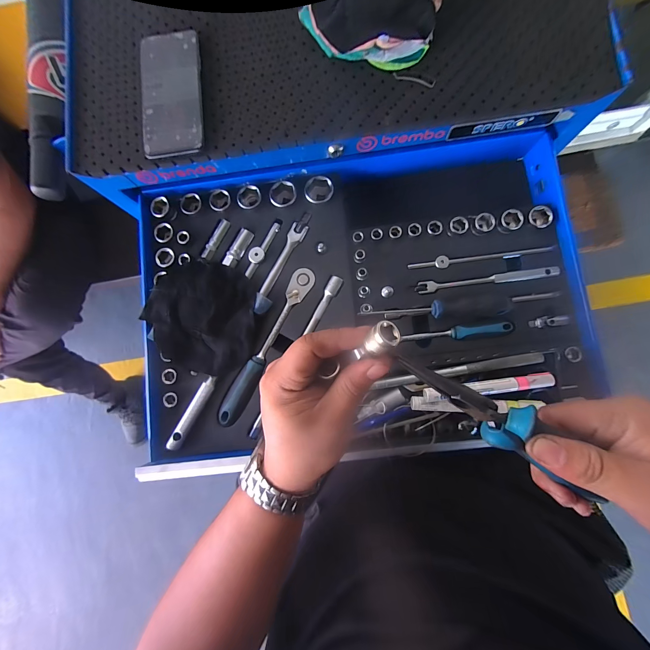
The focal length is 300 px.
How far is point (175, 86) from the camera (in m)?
0.365
